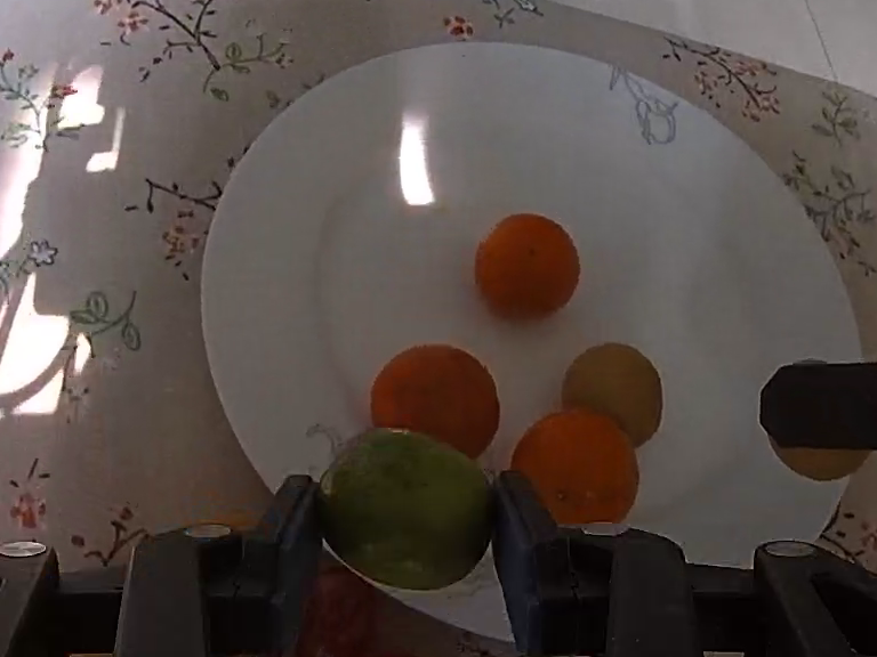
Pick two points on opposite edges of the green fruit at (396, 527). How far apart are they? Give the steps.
Physical size: about 2.7 cm
Opposite edges: (371, 579), (439, 442)
Apparent size = sqrt((439 - 371)^2 + (579 - 442)^2) = 153 px
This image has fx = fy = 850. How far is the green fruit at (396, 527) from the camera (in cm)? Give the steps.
Depth = focal length * physical size / apparent size = 850 * 2.7 / 153 = 15.0 cm
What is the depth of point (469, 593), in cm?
19.4
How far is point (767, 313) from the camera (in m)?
0.26
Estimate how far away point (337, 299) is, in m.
0.24
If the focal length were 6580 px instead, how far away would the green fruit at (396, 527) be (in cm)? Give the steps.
Depth = focal length * physical size / apparent size = 6580 * 2.7 / 153 = 116.1 cm
